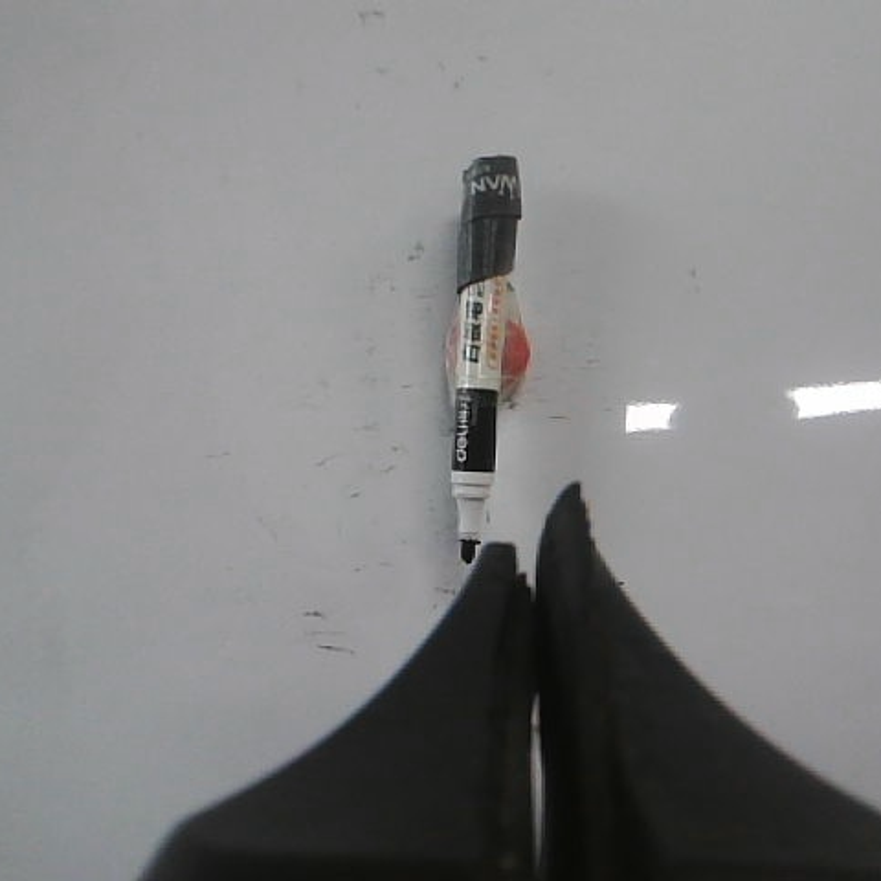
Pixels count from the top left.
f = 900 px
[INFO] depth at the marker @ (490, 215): 30.6 centimeters.
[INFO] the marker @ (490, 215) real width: 1.6 centimeters.
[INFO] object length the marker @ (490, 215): 14.3 centimeters.
